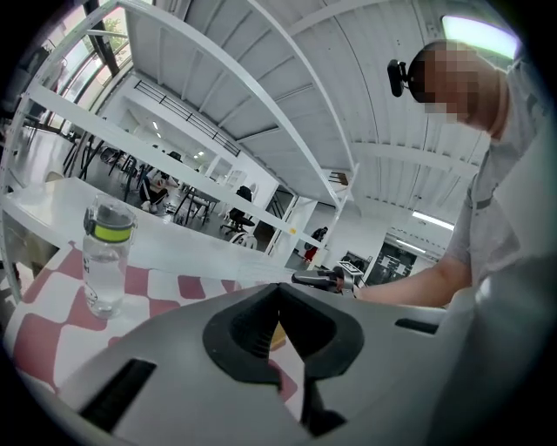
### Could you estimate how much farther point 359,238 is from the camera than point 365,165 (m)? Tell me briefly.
Something like 1.82 meters.

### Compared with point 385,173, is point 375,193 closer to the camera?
no

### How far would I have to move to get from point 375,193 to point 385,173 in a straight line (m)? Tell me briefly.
About 0.95 meters, straight-line.

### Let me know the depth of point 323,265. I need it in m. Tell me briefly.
Roughly 4.43 meters.

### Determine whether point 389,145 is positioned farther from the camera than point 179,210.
no

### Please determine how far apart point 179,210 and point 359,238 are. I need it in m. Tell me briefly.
Somewhere around 5.16 meters.

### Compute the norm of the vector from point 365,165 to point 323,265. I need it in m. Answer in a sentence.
My estimate is 3.46 meters.

